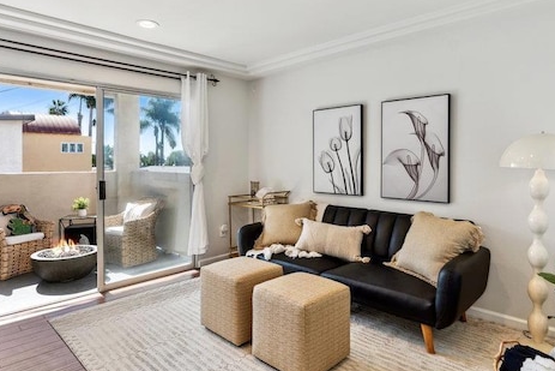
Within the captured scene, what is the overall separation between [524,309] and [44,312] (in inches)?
158

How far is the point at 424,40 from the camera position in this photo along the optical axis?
3188 mm

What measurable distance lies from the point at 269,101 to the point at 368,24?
6.04 feet

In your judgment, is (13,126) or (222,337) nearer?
(222,337)

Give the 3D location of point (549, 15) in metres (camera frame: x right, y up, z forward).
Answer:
(2.01, 1.26, 2.57)

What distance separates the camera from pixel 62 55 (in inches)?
127

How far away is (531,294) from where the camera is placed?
253 centimetres

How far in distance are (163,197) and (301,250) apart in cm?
180

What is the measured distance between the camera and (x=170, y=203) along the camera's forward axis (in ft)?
14.0

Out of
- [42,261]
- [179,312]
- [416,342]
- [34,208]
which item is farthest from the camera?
[34,208]

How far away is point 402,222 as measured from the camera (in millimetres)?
3233

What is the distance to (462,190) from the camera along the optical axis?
3072mm

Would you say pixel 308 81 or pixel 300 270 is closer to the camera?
pixel 300 270

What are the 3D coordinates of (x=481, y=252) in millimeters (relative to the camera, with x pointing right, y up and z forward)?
(1538, -500, 2729)

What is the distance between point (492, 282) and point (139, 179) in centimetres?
353

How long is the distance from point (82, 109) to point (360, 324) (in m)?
6.72

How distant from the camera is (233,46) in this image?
3691 mm

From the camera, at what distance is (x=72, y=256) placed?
395 cm

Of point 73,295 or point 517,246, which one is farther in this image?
point 73,295

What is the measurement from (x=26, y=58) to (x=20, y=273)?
262 centimetres

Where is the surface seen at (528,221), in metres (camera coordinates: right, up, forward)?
(1.83, -0.26, 2.63)

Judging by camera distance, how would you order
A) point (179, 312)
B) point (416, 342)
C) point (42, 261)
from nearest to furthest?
point (416, 342)
point (179, 312)
point (42, 261)

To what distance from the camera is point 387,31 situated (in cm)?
319
